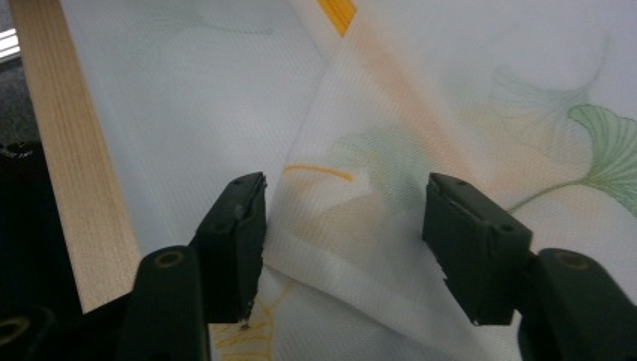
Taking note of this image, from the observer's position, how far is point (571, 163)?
0.361 feet

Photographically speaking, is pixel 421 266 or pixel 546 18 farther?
pixel 546 18

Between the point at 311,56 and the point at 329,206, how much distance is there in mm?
59

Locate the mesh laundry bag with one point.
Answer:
[353, 209]

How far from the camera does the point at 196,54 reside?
0.411 feet

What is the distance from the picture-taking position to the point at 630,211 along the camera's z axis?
0.343 feet

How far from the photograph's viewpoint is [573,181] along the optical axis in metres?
0.108

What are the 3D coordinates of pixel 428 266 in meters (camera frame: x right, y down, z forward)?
(0.031, 0.024, 0.091)

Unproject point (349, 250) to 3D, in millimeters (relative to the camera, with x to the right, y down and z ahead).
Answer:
(10, 22, 103)

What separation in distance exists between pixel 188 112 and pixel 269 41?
4.2 centimetres

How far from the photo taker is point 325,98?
0.390 feet

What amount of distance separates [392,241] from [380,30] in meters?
0.082

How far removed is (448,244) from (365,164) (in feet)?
0.137

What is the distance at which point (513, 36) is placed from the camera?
126 millimetres

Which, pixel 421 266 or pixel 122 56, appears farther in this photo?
pixel 122 56

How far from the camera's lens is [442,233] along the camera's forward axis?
0.265 feet

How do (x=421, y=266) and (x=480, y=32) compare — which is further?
(x=480, y=32)

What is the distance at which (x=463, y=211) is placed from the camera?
0.072m
